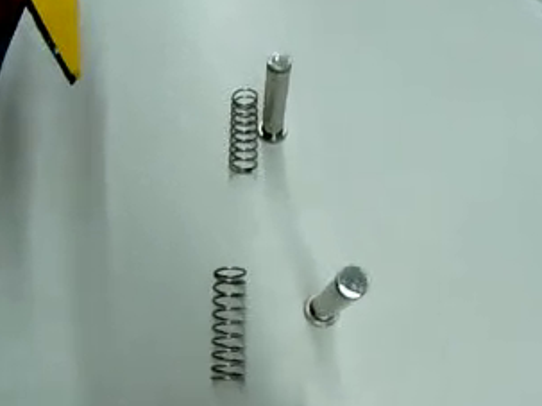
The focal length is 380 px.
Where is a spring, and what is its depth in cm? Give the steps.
Position in the image: (228, 292)
Opposite edges: (228, 267), (228, 380)
Span in the image = 380 − 267 = 113 px
Actual span ≈ 5.4 cm
Depth = focal length × actual span / span in the image = 380 × 5.4 / 113 = 18.2 cm
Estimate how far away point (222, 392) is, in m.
0.166
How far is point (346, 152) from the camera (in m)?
0.211
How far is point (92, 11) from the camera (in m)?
0.246
